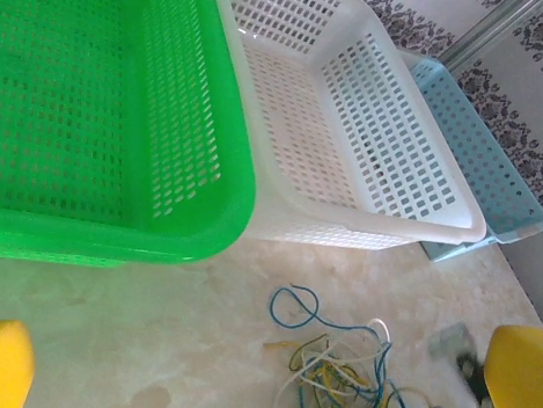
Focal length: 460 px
Taking max over x of the image's centre point and the green basket at (68, 121), which would be picked, the object or the centre?
1: the object
2: the centre
2

Hit the green basket at (68, 121) sideways toward the nearest side edge of the frame. Which way is that, right or left?
1: right
2: left
2

